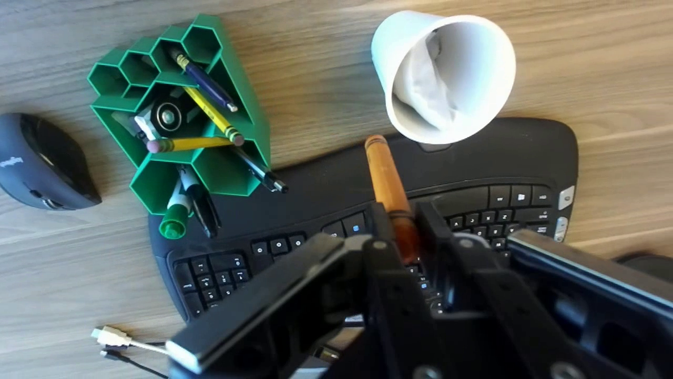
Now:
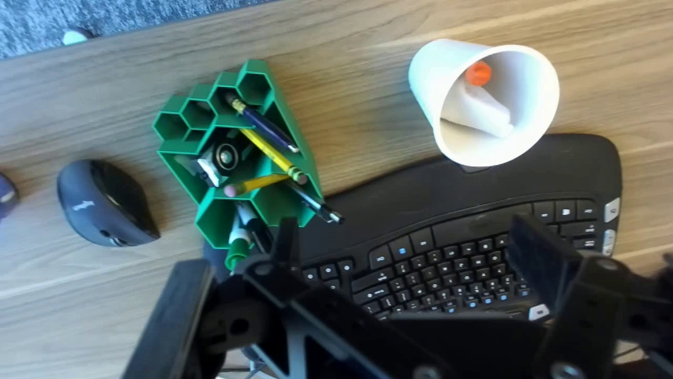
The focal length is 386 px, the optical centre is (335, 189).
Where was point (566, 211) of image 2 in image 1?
[521, 196]
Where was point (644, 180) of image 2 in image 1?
[599, 170]
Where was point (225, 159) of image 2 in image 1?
[166, 119]
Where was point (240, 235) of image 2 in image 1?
[178, 201]
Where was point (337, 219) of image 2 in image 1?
[280, 188]
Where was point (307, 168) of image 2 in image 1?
[254, 134]
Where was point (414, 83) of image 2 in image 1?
[376, 54]
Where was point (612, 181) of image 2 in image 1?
[568, 169]
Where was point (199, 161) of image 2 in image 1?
[135, 119]
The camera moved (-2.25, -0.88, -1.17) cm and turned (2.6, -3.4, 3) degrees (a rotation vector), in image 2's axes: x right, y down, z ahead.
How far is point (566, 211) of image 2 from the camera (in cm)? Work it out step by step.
In image 1: (521, 196)
Lens distortion: small
Without the rotation = (521, 196) rotated by (-2.6, 3.4, -3) degrees = (551, 203)
Disparity in x = 551 − 566 = -15 px
Pixels from centre = 551 − 335 = 216 px
Depth = (focal length × move right − pixels from centre × move ahead) / disparity = (386 × (-2.25) − 216 × (-1.17)) / (-15) = (-868.5 − (-252.72)) / (-15) = -615.78 / (-15) = 41.1 cm
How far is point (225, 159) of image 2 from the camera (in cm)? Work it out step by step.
In image 1: (166, 119)
Lens distortion: small
Without the rotation = (166, 119) rotated by (-2.6, 3.4, -3) degrees = (191, 146)
Disparity in x = 191 − 225 = -34 px
Pixels from centre = 191 − 335 = -144 px
Depth = (focal length × move right − pixels from centre × move ahead) / disparity = (386 × (-2.25) − (-144) × (-1.17)) / (-34) = (-868.5 − 168.48) / (-34) = -1036.98 / (-34) = 30.5 cm
